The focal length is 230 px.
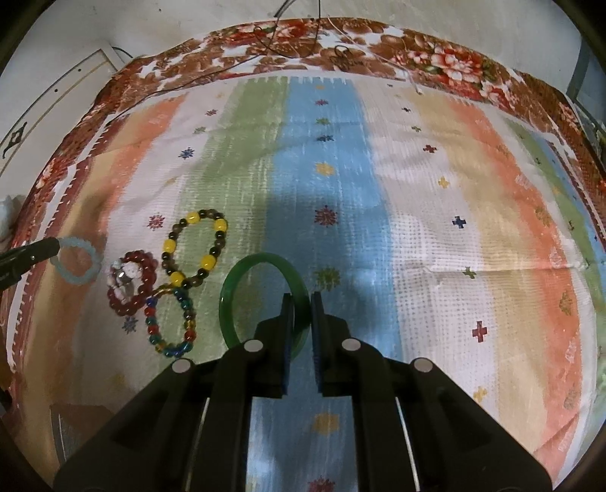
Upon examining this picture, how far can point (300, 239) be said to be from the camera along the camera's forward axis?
207 mm

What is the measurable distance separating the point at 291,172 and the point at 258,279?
12.3 centimetres

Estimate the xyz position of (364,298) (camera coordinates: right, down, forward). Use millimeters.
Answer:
(49, 43, 178)

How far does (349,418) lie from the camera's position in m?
0.13

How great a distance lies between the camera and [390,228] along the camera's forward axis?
206 millimetres

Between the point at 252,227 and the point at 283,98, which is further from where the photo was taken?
the point at 283,98

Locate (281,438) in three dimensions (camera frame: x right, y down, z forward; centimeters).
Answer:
(-1.5, 14.2, 12.7)

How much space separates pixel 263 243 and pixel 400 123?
0.889 feet

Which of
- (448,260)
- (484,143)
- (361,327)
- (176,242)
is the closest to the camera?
(361,327)

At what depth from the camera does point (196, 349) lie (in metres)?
0.16

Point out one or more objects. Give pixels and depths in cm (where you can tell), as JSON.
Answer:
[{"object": "cloth", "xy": [455, 227], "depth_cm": 20.3}, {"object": "green bangle", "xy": [246, 273]}]

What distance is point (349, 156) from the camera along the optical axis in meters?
0.26

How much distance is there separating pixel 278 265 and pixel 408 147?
0.800ft

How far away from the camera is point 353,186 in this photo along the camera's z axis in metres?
0.23

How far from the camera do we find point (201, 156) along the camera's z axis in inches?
10.76

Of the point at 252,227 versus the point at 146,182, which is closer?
the point at 252,227

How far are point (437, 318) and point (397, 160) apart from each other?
186 millimetres

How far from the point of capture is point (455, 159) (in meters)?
0.25
